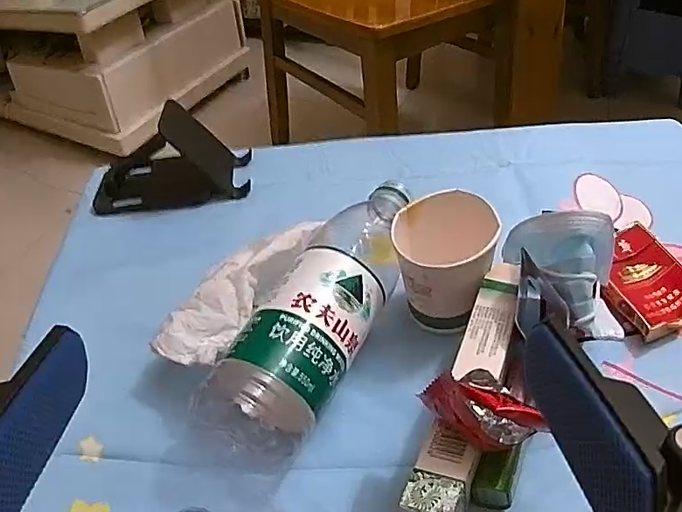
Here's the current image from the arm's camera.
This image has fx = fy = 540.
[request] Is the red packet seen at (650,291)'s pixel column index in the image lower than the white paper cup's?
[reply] No.
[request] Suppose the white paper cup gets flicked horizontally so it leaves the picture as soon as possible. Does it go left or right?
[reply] Right.
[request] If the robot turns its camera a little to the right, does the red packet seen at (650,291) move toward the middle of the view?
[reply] Yes.
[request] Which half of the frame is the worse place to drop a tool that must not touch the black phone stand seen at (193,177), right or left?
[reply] Left.
